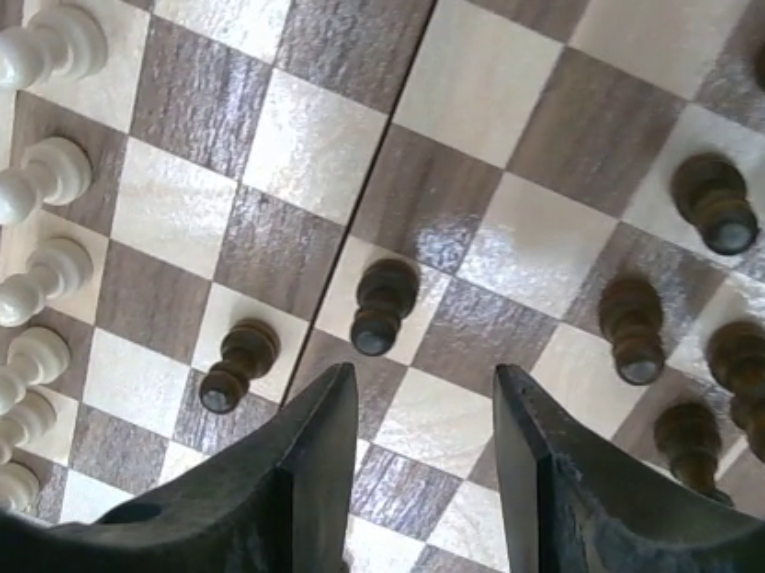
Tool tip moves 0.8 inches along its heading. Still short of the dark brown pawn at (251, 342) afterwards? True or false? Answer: True
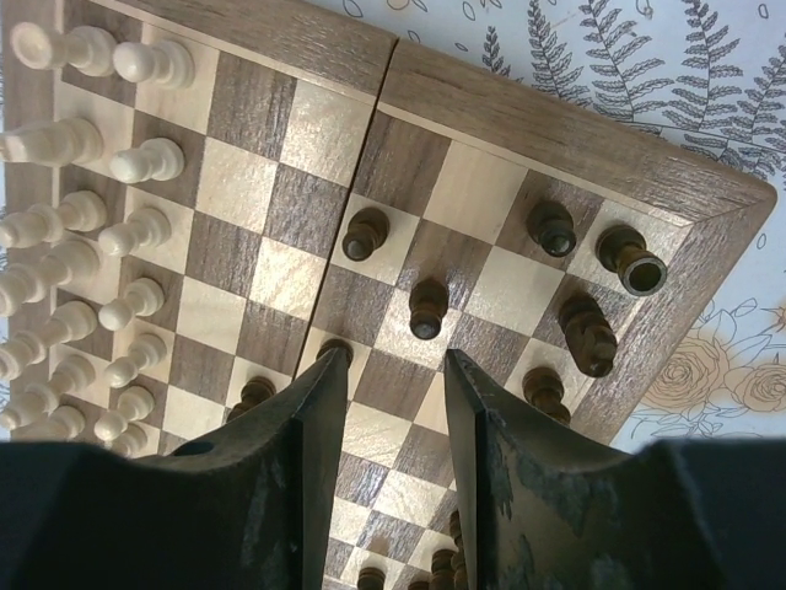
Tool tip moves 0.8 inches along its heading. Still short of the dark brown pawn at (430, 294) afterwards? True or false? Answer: True
